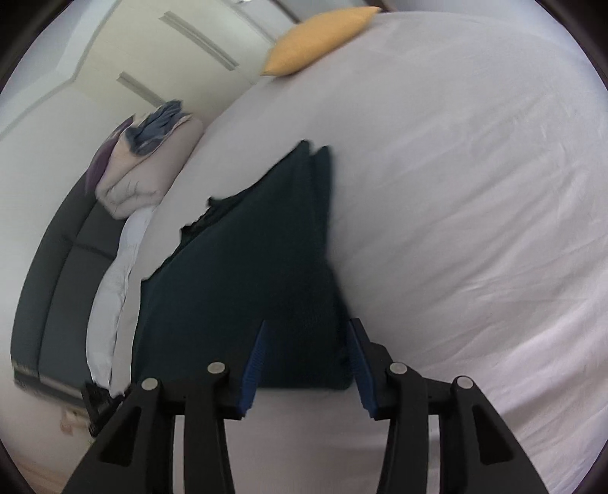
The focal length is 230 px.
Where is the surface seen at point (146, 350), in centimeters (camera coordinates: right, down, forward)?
(-27.1, 14.8, 31.2)

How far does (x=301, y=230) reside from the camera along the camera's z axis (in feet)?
0.644

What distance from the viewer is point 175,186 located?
90.4 centimetres

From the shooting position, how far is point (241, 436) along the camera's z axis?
0.153m

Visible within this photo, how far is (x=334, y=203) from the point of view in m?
0.201

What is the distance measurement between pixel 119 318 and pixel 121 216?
810 millimetres

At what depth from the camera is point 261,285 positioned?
0.657ft

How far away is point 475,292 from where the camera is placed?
0.099 meters

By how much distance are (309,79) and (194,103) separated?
203.1cm

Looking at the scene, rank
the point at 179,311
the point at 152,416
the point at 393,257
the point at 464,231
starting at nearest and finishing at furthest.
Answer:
the point at 152,416, the point at 464,231, the point at 393,257, the point at 179,311

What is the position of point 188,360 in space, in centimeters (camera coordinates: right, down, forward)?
(-13.5, 11.1, 23.0)

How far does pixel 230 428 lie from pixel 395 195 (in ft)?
0.785

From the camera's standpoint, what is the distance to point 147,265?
25.86 inches

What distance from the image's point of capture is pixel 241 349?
0.294 feet

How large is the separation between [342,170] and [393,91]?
0.155 meters

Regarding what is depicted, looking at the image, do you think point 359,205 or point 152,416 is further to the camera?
point 359,205

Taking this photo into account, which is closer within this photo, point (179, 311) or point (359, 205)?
point (359, 205)
